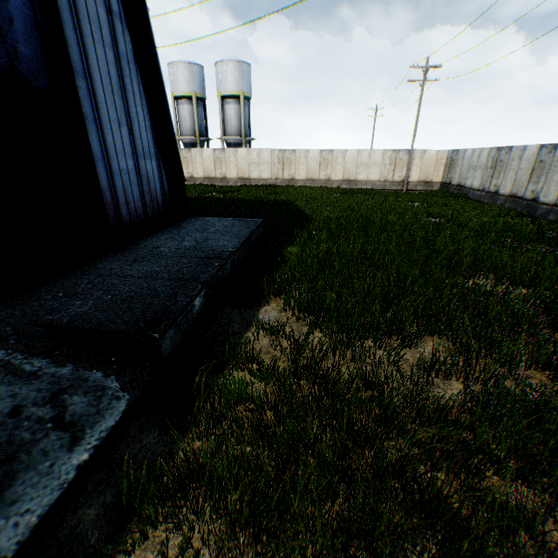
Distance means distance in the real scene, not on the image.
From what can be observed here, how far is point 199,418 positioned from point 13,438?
1837 mm

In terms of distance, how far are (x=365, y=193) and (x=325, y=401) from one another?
23886mm

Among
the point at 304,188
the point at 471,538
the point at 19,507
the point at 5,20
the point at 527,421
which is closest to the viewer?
the point at 471,538

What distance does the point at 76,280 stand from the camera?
5.70m

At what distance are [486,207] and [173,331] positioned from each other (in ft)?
62.0

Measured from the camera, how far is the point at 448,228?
11203 mm

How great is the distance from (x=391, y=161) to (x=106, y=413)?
30.2 meters

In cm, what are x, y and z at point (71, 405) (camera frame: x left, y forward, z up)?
(245, 329, -150)

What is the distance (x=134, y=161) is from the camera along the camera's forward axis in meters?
8.50

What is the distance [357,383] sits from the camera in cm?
381

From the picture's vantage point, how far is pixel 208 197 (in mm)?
19516

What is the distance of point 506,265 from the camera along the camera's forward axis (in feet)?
25.6

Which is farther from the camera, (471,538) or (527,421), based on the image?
(527,421)

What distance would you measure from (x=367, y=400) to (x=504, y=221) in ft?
42.6

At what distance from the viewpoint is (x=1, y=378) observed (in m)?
3.39

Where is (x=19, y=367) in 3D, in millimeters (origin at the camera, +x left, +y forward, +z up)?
(3327, 3578, -1135)

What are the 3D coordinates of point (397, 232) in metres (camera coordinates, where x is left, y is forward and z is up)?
(-4.70, 11.11, 1.86)

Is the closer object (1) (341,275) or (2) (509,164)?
(1) (341,275)

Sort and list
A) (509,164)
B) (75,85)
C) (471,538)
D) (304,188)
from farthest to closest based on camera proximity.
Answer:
1. (304,188)
2. (509,164)
3. (75,85)
4. (471,538)

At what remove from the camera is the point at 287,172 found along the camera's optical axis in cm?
2884

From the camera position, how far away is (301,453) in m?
2.78

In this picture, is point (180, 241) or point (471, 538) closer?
point (471, 538)

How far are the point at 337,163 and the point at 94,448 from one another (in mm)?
29350
